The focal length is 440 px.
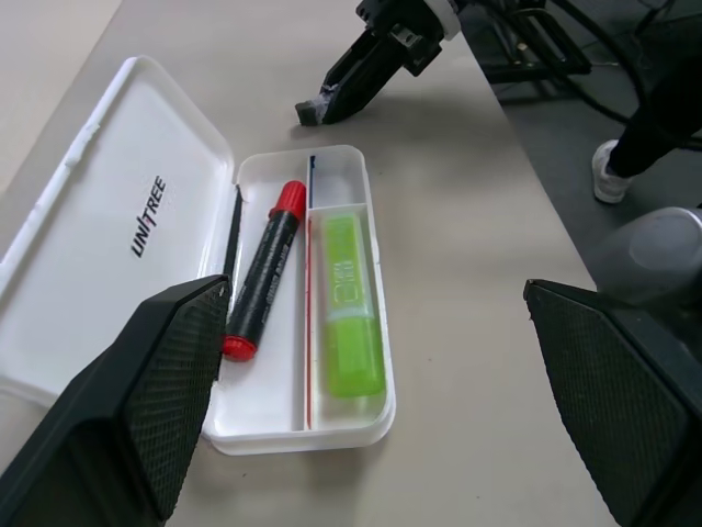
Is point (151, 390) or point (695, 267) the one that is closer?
point (151, 390)

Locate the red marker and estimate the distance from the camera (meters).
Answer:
(261,273), 0.224 meters

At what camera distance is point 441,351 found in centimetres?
20.8

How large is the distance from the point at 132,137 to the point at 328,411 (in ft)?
0.531

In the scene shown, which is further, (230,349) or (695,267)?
(695,267)

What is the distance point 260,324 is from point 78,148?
0.355ft

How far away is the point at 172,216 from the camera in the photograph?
0.221 meters

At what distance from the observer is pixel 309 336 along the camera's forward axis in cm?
21.3

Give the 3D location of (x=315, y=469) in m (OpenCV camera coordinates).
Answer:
(-0.015, 0.085, 0.181)

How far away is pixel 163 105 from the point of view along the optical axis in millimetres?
244

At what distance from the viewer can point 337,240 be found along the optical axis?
9.18 inches

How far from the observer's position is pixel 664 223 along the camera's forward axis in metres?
0.368

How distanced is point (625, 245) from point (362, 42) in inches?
11.45

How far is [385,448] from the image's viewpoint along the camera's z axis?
0.598 ft

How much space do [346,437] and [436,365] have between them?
0.056 m

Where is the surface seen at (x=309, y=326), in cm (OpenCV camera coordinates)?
(-2.0, 3.0, 21.6)

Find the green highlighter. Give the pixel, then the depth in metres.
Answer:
(349,304), 0.206 metres

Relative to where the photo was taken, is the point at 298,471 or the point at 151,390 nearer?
the point at 151,390

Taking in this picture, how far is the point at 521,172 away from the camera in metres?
0.279
